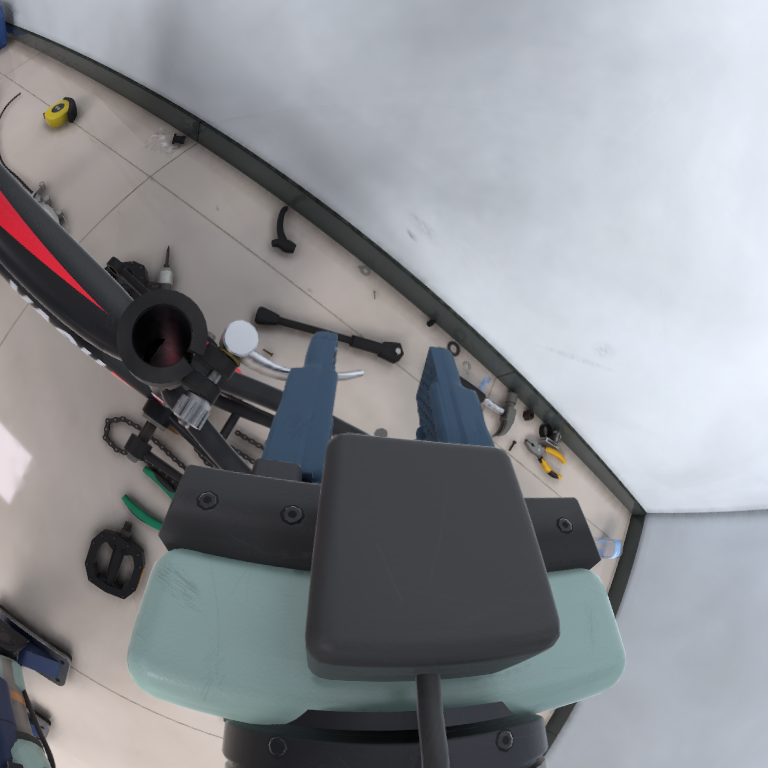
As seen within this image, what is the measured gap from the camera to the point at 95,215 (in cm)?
44.3

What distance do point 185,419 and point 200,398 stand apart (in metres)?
0.011

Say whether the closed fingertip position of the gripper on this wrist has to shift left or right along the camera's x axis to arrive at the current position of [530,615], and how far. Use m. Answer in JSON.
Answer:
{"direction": "right", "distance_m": 0.020}

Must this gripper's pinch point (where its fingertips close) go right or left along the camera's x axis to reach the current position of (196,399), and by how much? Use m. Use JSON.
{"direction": "left", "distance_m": 0.079}

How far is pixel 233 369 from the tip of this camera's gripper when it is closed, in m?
0.067

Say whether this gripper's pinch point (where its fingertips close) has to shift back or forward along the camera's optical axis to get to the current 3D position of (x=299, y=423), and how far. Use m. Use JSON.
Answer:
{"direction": "back", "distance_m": 0.059}

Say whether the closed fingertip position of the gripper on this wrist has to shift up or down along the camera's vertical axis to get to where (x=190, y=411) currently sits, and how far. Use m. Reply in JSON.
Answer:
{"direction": "down", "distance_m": 0.020}

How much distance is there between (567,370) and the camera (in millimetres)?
646

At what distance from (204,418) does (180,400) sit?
0.044ft

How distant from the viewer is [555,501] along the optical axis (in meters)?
0.078

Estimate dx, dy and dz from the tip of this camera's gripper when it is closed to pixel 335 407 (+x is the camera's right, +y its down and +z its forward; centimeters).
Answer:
(-7.9, 4.7, 43.6)

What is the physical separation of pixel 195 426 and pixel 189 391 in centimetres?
1.6

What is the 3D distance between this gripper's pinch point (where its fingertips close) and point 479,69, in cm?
38.9

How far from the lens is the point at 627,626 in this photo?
744 mm

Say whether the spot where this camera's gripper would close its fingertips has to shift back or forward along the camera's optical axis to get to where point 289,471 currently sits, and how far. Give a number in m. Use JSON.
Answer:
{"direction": "back", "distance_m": 0.074}

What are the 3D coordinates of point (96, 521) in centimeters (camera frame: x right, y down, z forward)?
(-42.5, 20.3, 38.2)

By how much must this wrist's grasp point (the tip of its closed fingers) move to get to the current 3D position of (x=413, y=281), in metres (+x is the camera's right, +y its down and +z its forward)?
(0.057, -0.184, 0.493)

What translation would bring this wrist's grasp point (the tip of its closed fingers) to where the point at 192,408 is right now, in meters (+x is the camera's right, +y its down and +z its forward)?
(-0.079, 0.018, -0.021)

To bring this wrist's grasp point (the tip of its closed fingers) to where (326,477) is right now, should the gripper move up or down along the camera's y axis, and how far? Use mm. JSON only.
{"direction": "down", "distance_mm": 21}

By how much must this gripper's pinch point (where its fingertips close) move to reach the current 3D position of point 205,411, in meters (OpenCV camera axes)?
(-0.075, 0.020, -0.016)
